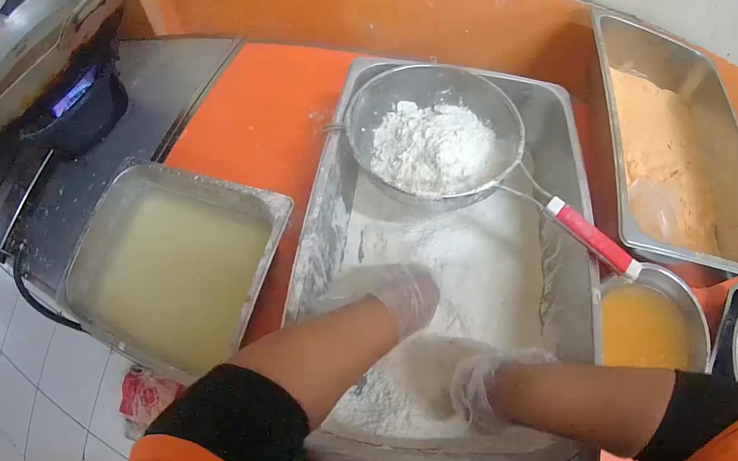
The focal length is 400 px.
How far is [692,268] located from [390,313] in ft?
1.445

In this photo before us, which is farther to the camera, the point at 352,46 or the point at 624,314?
the point at 352,46

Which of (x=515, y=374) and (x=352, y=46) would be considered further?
(x=352, y=46)

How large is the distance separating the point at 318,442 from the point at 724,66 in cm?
101.8

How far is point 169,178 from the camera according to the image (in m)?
0.522

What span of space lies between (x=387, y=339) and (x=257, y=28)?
0.947m

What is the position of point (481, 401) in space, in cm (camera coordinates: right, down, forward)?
(9.8, 15.3, 31.9)

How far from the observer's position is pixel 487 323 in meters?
0.500

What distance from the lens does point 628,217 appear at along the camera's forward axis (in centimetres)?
41.8

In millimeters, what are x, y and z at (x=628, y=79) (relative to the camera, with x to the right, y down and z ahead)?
(559, -325, 679)

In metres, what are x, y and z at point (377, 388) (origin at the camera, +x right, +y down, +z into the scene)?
(0.009, 0.195, 0.464)

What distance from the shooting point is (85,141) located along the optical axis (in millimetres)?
671

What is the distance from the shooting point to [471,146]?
48.7 centimetres

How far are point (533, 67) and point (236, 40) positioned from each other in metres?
0.719

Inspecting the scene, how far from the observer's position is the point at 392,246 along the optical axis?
1.819 ft

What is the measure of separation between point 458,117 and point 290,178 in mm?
286

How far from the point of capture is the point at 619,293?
477 mm

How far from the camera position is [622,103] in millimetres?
664

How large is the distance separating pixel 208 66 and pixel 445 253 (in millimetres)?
690

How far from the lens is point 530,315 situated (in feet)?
1.620

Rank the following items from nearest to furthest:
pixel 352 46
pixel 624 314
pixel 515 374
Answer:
pixel 515 374
pixel 624 314
pixel 352 46

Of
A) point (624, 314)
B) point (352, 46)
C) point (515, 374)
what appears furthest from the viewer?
point (352, 46)
